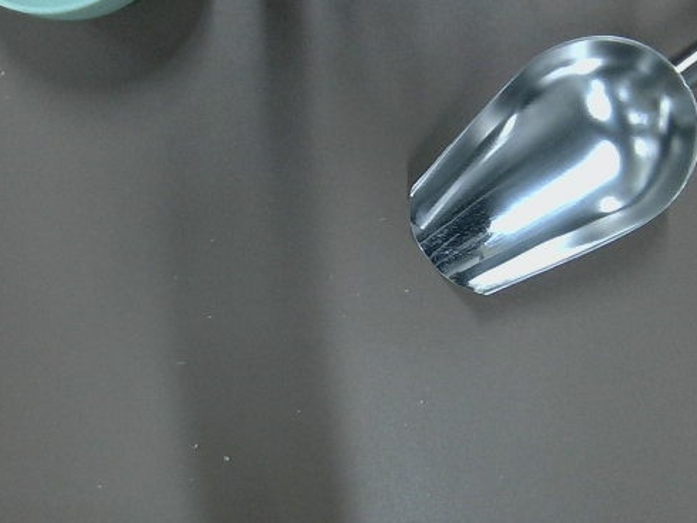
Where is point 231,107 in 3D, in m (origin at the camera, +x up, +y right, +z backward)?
(0.088, -0.067, -0.378)

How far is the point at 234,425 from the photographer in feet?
1.248

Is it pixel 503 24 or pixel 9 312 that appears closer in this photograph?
pixel 503 24

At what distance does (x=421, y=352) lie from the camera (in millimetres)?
372

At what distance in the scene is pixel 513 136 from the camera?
34.9cm

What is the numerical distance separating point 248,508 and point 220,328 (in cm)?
10.7

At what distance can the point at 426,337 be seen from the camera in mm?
371

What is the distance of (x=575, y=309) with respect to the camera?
14.36 inches

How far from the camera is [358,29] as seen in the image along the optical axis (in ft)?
1.222

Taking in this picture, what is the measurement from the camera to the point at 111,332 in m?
0.385

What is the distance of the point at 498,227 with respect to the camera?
356 millimetres

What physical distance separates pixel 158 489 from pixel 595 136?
0.314 metres

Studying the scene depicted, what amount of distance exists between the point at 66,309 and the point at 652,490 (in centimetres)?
35.0

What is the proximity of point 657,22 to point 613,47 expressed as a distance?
0.064m

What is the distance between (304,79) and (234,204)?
3.19 inches

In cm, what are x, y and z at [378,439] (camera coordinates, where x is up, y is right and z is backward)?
(-10.2, 1.7, -37.4)

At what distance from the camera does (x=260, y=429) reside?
14.93 inches

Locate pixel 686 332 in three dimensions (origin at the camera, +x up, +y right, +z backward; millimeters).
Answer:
(-39, 184, -360)

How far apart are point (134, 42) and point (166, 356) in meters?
0.183
